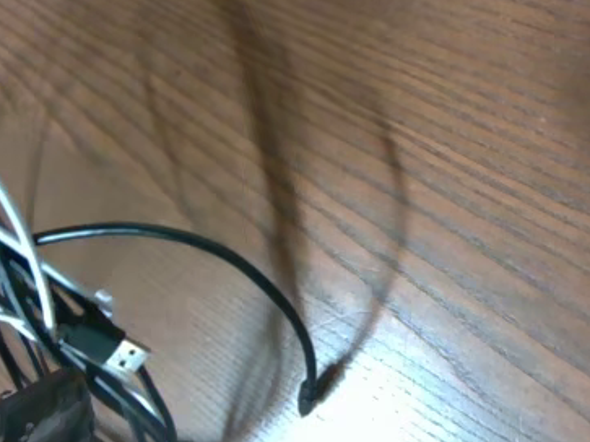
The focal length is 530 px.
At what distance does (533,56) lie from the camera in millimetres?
211

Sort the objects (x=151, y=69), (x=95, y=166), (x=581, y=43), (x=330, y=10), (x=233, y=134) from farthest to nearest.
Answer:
(x=95, y=166), (x=151, y=69), (x=233, y=134), (x=330, y=10), (x=581, y=43)

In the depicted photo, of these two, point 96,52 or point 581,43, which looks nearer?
point 581,43

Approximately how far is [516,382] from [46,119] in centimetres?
32.0

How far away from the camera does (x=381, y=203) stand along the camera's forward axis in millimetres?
244

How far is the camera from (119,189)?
324 mm

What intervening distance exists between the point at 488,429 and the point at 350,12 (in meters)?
0.201

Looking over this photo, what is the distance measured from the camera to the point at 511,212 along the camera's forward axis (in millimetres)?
215

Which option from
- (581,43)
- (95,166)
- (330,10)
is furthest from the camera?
(95,166)

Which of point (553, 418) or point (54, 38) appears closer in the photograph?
point (553, 418)

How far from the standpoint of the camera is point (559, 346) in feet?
0.674

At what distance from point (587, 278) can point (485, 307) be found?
1.68 inches

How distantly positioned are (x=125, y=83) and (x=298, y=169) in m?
0.129

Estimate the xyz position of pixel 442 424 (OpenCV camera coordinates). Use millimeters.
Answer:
(66, 91, 229)

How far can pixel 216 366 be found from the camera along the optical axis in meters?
0.288

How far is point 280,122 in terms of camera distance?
27.0 cm

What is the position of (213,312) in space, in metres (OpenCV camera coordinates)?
(-0.043, 0.050, 0.290)

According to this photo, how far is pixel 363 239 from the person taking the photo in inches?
9.76

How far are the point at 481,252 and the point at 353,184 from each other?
0.222ft

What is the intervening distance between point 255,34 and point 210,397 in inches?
7.68

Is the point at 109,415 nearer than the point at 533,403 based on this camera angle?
No

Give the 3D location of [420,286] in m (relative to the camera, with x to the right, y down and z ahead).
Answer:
(0.057, 0.030, 0.234)

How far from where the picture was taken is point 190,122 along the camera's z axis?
0.298m
